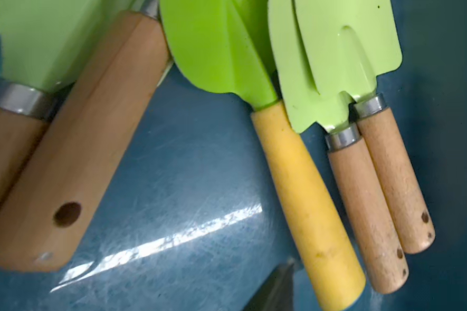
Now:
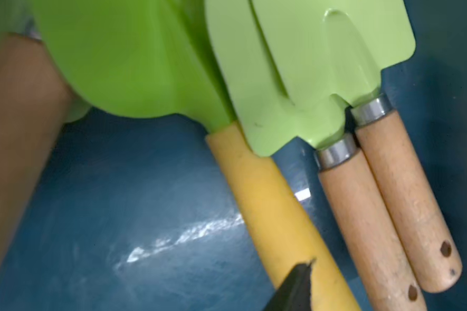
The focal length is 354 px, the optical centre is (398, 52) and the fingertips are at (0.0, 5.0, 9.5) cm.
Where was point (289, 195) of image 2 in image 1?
[313, 166]
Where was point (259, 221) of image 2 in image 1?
[292, 183]
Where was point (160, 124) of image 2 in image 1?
[219, 101]
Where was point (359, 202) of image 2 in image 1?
[363, 175]
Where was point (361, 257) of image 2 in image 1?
[362, 222]
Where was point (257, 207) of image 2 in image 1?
[291, 172]
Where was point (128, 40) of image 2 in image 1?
[209, 27]
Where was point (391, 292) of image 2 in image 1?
[385, 250]
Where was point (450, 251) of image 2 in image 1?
[428, 220]
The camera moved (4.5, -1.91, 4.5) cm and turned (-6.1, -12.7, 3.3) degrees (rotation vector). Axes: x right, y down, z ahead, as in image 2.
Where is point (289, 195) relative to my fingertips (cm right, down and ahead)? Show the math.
Match in image 1: (313, 166)
Lens distortion: small
With the camera's turn undone = (313, 166) rotated by (6.1, 12.7, -3.3) degrees = (400, 125)
Parallax in x = 400 - 289 = 111 px
Pixels from centre = 400 - 398 = 2 px
Depth = (focal length · move right - pixels from centre · move ahead) / parallax = (354 · 4.5 - 2 · 4.5) / 111 = (1593 - 9) / 111 = 1584 / 111 = 14.3 cm
Right of the camera ≈ -4.4 cm
Down from the camera ≈ 5.4 cm
Offset = (right, down, depth) - fingertips = (-4.4, 5.4, 14.3) - (0.0, 5.0, 9.5) = (-4.4, 0.4, 4.8) cm
Between the fingers? no
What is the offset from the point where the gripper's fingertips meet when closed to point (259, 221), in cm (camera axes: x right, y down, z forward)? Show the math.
Match in image 1: (292, 183)
Lens distortion: small
With the camera's turn undone = (292, 183) rotated by (6.1, 12.7, -3.3) degrees = (382, 141)
Parallax in x = 382 - 259 = 123 px
Pixels from centre = 382 - 398 = -16 px
Depth = (focal length · move right - pixels from centre · move ahead) / parallax = (354 · 4.5 - (-16) · 4.5) / 123 = (1593 - (-72)) / 123 = 1665 / 123 = 13.5 cm
Right of the camera ≈ -5.3 cm
Down from the camera ≈ 6.0 cm
Offset = (right, down, depth) - fingertips = (-5.3, 6.0, 13.5) - (0.0, 5.0, 9.5) = (-5.3, 1.0, 4.0) cm
Between the fingers? no
